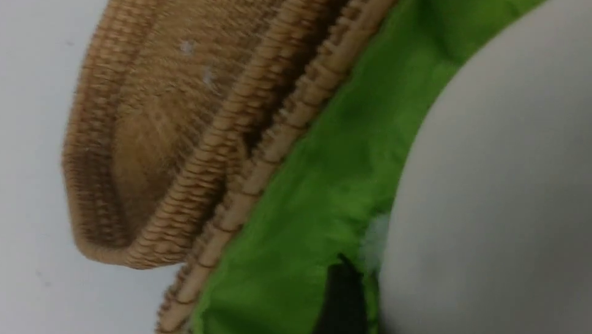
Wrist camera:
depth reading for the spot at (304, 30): 18.2 cm
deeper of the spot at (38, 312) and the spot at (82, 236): the spot at (38, 312)
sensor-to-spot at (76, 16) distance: 38.7 cm
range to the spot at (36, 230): 42.7 cm
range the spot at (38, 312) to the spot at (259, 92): 34.0 cm
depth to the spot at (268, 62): 18.6 cm
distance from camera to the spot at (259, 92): 19.0 cm
